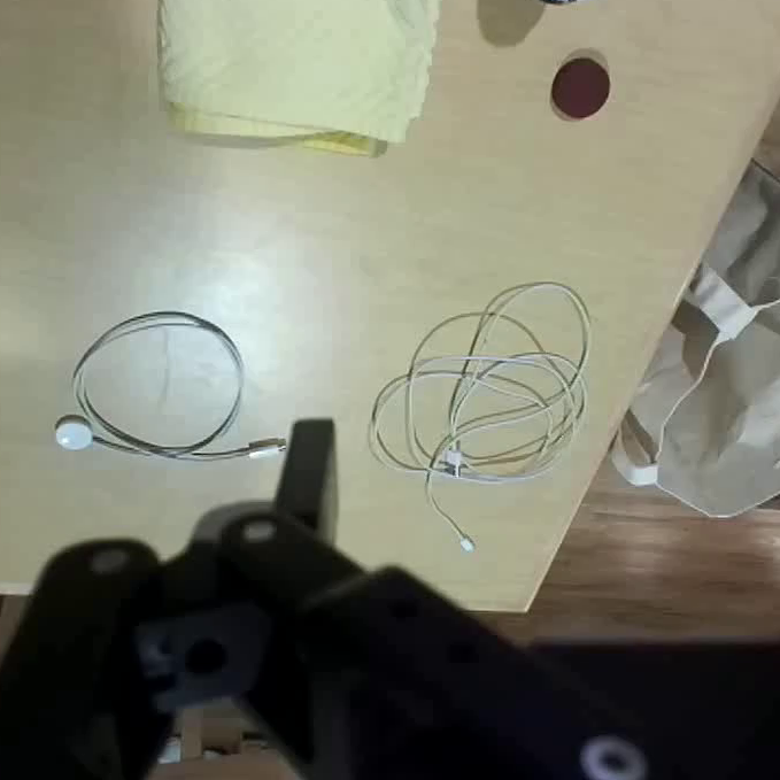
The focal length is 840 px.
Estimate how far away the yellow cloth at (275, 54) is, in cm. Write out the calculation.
Physical span ≈ 17.2 cm
Endpoints: (160, 54), (430, 54)
Apparent span = 430 - 160 = 270 px
Distance = focal length · physical span / apparent span = 840 · 17.2 / 270 = 53.5 cm
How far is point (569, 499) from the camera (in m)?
0.845
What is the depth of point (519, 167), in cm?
62.9
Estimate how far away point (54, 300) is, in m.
0.615
